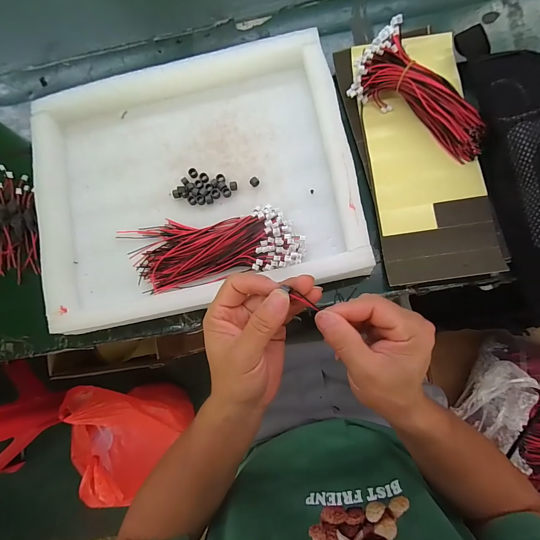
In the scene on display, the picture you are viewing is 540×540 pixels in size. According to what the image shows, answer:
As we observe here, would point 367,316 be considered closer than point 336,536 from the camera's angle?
Yes

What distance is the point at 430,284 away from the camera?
1.103 feet

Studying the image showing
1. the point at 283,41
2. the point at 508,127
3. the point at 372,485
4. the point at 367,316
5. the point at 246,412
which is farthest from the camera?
the point at 283,41

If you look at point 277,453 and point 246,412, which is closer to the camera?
point 246,412

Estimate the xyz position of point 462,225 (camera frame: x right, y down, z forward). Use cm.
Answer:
(21.4, -4.8, 33.7)

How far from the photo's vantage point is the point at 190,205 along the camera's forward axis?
1.239 feet

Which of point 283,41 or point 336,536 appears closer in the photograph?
point 336,536

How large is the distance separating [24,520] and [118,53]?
1581 millimetres

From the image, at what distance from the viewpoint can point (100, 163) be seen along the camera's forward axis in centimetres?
39.6

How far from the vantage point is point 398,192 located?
0.36 metres

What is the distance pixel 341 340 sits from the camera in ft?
0.72

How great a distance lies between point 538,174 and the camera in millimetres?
308

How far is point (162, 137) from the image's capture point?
401 millimetres

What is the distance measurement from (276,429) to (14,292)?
378mm

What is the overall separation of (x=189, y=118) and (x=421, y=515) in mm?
484

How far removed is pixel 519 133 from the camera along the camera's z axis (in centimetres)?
32.2

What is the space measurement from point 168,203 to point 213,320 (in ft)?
0.63

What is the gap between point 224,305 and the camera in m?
0.25

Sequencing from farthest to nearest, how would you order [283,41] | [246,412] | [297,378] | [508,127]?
[297,378] → [283,41] → [508,127] → [246,412]

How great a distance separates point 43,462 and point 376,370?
1.59m

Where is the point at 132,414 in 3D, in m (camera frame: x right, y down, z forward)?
(-0.387, 0.414, 0.872)

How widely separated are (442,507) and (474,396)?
0.33 m

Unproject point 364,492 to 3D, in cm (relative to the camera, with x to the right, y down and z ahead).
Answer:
(9.7, 22.6, 29.4)
